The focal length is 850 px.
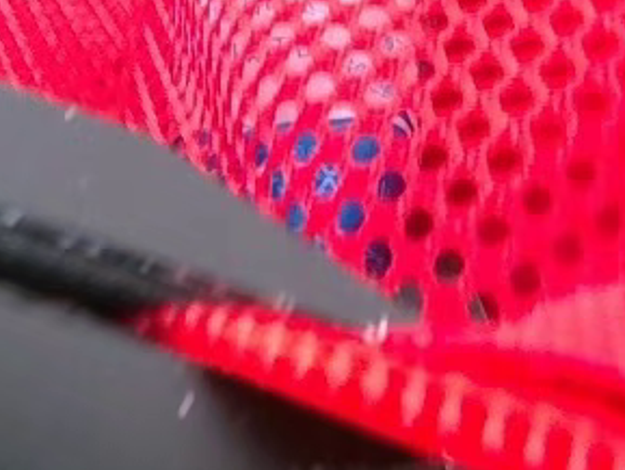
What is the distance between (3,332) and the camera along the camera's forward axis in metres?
0.055

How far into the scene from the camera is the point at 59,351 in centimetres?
5.6

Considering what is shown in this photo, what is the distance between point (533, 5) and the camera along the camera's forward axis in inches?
4.67

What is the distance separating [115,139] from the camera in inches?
2.46

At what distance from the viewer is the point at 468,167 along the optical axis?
106mm

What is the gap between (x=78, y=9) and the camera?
0.539 feet

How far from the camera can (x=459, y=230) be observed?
0.100 metres

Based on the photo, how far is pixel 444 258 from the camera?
0.323 ft

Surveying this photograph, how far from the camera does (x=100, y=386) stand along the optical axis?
0.184 feet

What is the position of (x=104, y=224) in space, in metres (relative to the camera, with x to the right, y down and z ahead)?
(-0.015, -0.001, 0.058)
